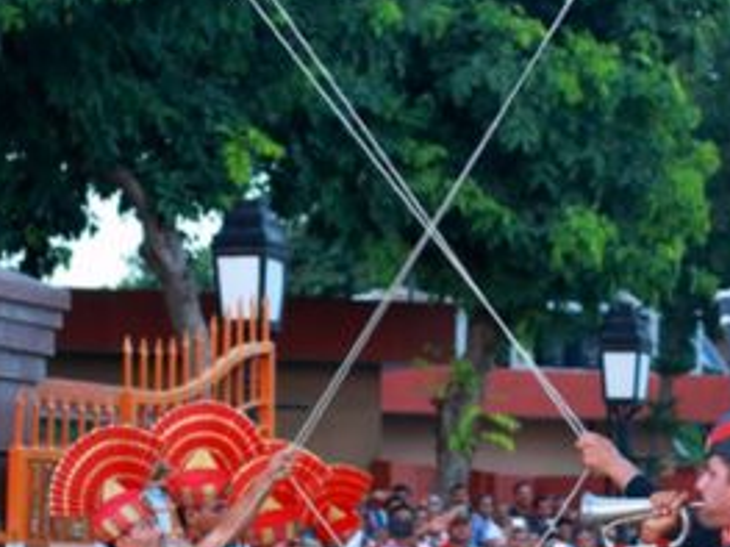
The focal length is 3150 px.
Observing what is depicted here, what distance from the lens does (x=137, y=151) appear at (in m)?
28.4

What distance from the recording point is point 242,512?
12376 mm

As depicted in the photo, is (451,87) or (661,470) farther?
(661,470)

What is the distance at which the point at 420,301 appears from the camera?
1521 inches

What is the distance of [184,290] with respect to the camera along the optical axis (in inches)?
1152

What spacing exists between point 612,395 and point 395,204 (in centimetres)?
757

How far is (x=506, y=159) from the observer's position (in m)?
33.8

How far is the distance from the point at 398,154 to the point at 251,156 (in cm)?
397

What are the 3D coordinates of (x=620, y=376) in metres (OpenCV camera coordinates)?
(1.98, 0.80, 24.41)

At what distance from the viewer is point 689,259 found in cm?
4473

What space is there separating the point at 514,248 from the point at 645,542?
23.2m

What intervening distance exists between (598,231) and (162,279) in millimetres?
5622

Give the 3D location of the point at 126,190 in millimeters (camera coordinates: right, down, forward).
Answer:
(-2176, -759, 28677)

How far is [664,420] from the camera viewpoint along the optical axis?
4432 cm

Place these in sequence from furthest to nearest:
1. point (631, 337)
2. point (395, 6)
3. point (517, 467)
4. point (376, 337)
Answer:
point (517, 467) → point (376, 337) → point (395, 6) → point (631, 337)

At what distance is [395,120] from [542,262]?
2.54m

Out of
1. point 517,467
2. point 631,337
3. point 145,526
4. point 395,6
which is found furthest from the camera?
point 517,467

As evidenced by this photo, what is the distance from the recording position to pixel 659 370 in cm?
4369

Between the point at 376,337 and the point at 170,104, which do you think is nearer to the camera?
the point at 170,104

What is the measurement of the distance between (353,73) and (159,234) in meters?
2.80

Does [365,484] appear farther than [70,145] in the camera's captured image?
No

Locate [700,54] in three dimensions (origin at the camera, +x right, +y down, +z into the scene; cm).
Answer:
(399, -261, 3735)

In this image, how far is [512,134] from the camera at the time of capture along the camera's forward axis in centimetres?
3279
